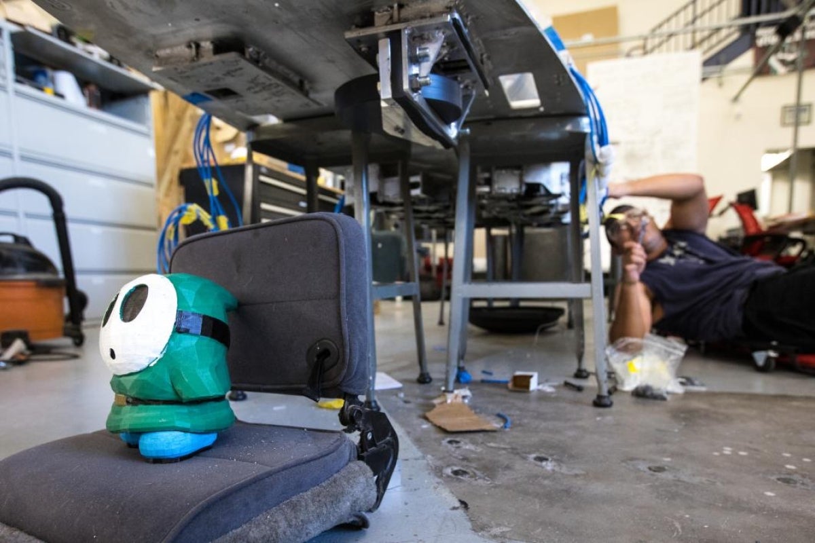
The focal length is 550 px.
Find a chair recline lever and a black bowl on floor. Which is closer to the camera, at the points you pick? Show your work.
Chair recline lever: at (372, 441), depth ≈ 85.7 cm
Black bowl on floor: at (514, 318), depth ≈ 247.8 cm
Comparison: 85.7 < 247.8
Answer: chair recline lever
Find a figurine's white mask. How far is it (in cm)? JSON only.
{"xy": [138, 324], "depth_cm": 73.8}
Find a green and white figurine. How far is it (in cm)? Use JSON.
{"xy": [168, 364], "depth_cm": 74.4}
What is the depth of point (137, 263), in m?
3.365
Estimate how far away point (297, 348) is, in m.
0.874
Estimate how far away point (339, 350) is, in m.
0.829
